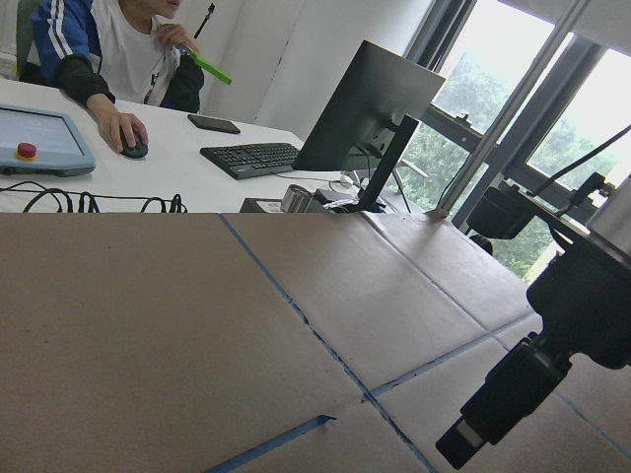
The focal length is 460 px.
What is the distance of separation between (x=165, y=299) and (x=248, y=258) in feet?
0.600

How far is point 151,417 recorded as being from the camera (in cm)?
42.9

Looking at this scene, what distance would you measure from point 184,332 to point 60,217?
238 millimetres

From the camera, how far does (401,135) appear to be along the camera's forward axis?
1.168m

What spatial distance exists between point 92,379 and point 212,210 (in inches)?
23.58

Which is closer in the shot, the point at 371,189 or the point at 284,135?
the point at 371,189

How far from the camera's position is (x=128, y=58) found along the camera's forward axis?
4.792ft

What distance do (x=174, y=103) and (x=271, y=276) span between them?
111.4 centimetres

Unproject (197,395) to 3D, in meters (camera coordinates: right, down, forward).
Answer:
(-0.122, 0.161, 0.471)

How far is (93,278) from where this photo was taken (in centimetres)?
53.9

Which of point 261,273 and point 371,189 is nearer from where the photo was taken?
point 261,273

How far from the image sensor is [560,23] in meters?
1.085

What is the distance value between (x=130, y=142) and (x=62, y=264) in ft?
1.894

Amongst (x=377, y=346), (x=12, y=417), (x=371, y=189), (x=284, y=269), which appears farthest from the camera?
(x=371, y=189)

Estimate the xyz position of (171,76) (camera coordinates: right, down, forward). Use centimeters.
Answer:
(-49.8, -56.0, 157.7)

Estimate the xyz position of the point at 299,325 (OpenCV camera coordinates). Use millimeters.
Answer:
(-24, 121, 643)

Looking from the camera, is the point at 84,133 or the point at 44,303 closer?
the point at 44,303

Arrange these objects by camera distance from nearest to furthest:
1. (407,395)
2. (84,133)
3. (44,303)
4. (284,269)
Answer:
(44,303) → (407,395) → (284,269) → (84,133)

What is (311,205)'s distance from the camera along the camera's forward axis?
1.085 m

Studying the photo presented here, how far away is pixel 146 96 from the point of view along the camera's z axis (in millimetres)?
1562

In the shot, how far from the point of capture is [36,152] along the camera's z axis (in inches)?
32.59

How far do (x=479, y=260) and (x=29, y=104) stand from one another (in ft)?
3.762

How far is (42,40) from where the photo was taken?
1.210 m
